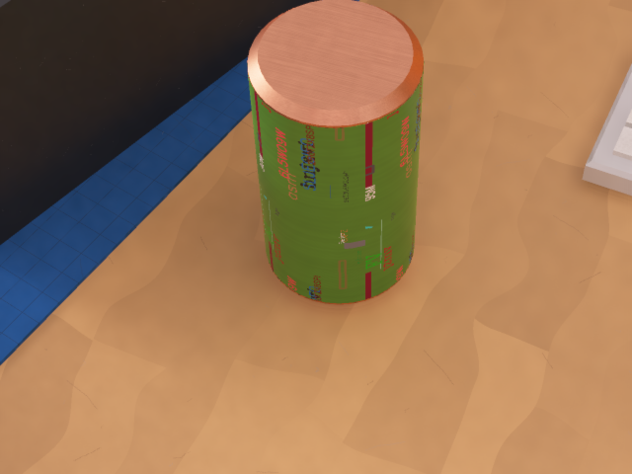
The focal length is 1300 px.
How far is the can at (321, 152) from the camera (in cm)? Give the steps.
Real size ≈ 6.4 cm
Edges: (256, 152), (419, 152)
Apparent size = 419 − 256 = 163 px
Depth = focal length × real size ÷ apparent size = 1300 × 6.4 ÷ 163 = 51.0 cm
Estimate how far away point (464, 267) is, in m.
0.572
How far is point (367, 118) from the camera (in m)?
0.467
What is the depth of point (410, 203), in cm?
53.0
